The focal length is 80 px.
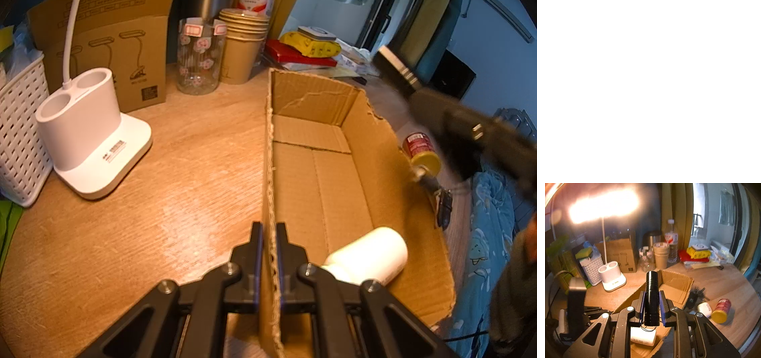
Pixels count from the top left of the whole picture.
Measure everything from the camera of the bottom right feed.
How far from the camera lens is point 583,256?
23.3 cm

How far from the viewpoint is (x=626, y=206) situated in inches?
6.06

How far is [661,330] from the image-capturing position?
0.179m

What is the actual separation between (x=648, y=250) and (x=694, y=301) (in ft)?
0.859

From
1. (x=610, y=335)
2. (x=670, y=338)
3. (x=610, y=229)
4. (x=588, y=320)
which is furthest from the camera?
(x=610, y=229)

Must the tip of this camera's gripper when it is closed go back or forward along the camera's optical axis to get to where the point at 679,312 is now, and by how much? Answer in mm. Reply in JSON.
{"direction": "back", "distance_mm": 61}

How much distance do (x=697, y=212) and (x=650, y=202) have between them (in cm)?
219.0

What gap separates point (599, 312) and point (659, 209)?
1.495 ft

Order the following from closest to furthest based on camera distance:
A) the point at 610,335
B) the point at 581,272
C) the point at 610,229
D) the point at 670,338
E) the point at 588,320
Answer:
the point at 610,335, the point at 588,320, the point at 670,338, the point at 581,272, the point at 610,229

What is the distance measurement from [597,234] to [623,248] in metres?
0.222

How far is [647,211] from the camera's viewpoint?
32.2 cm

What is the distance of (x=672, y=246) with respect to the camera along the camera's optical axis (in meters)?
0.389

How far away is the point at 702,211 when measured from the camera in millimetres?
1426

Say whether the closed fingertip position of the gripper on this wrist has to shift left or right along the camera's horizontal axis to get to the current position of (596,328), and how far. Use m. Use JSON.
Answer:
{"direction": "left", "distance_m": 0.048}

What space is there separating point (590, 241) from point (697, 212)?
246.0cm

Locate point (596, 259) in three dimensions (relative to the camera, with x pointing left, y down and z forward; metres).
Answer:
(0.230, -0.048, 0.290)

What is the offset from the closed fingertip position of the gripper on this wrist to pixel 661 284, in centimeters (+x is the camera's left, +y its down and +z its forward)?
(-3.7, 1.5, 18.5)

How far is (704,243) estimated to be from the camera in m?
1.893

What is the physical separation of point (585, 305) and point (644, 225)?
0.448 m

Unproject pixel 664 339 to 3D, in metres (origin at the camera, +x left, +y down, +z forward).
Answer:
(-0.023, 0.123, 0.111)

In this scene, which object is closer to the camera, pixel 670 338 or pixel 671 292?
pixel 670 338

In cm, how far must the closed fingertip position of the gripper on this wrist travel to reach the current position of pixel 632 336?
11.2

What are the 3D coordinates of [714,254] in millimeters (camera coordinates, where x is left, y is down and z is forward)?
(-409, -110, 426)

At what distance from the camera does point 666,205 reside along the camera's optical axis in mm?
298

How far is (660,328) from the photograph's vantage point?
184mm

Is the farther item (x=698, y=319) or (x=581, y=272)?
(x=581, y=272)

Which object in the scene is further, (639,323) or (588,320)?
(588,320)
